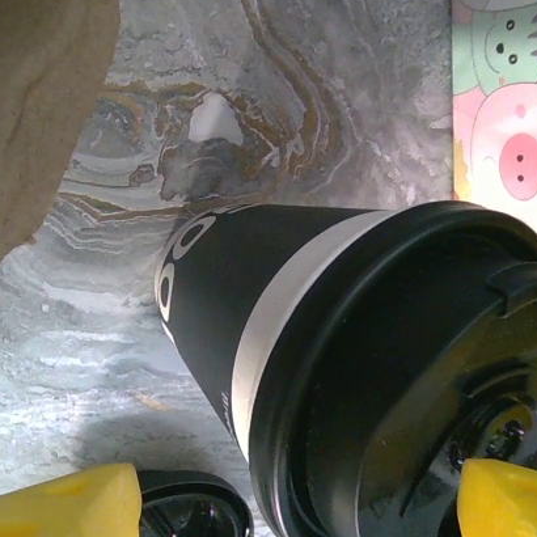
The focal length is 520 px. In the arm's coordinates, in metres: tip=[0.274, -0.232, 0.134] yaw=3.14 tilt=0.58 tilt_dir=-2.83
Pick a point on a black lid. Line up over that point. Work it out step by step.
Black lid: pixel (197, 524)
Spot straight below the gripper: (281, 474)
Offset right in the picture ≈ 0.018 m, ignoring height (the point only appears left of the landing spot because of the viewpoint)
Offset up in the picture ≈ -0.093 m
Picture right, in the arm's axes = (cos(yaw), sin(yaw)) = (cos(3.14), sin(3.14)) = (-1.000, 0.002)
Picture up, in the arm's axes = (-sin(yaw), cos(yaw)) = (-0.002, -1.000)
Move = offset right × picture right + offset up × picture up = 0.018 × (-1.000, 0.002) + (-0.093) × (-0.002, -1.000) = (-0.018, 0.093) m
Goal = tip + move = (0.274, -0.232) + (-0.018, 0.093) = (0.256, -0.139) m
Distance to move = √((-0.018)² + 0.093²) = 0.095 m
Already lined up (within 0.02 m)? 0.095 ≥ 0.02, so no
